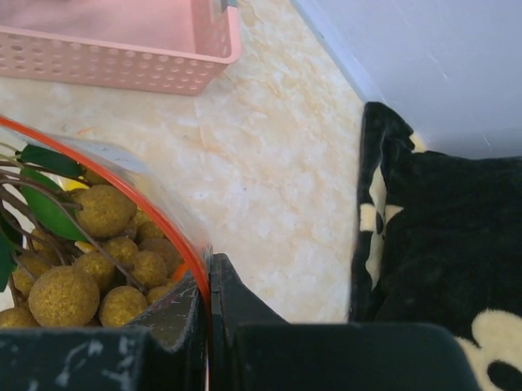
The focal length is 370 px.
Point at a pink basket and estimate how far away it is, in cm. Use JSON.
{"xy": [158, 37], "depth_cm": 41.1}
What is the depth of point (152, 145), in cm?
38.4
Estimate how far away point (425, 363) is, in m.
0.032
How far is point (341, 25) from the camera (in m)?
0.523
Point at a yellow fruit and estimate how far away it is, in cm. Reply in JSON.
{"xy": [124, 302], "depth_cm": 15.4}
